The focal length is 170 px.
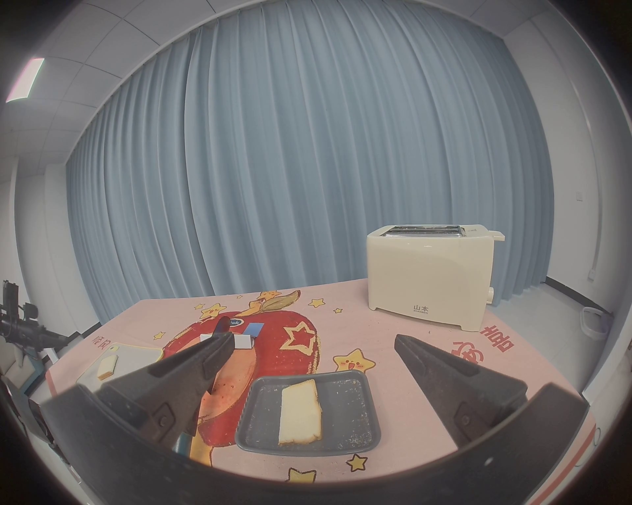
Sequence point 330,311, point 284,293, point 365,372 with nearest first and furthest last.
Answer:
point 365,372 < point 330,311 < point 284,293

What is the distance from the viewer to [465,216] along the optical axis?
0.881m

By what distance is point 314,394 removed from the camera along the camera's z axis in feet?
0.573

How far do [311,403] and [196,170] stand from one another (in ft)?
4.108

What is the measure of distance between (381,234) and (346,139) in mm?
778

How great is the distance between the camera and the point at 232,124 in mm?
828

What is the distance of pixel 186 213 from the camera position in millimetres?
944

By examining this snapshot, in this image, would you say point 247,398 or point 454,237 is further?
point 454,237

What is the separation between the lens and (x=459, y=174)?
0.820 m

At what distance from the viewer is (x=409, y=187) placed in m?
0.879

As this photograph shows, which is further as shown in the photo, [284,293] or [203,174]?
[203,174]

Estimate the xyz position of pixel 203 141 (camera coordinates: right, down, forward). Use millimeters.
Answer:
(-716, -719, 858)

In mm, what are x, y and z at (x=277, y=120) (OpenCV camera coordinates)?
(-212, -741, 798)

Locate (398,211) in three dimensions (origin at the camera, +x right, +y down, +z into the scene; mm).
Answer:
(480, -238, 915)

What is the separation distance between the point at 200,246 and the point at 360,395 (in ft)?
3.766

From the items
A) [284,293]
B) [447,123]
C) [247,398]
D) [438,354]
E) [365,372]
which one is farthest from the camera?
[447,123]

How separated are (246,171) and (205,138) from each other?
1.361 ft

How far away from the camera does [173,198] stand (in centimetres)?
92.9

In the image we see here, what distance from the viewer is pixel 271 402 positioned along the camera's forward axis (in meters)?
0.176

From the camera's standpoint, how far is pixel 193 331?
0.353 meters

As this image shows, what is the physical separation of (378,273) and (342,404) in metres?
0.225

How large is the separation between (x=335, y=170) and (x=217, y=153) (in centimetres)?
71.7

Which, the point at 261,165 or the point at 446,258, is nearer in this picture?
the point at 446,258
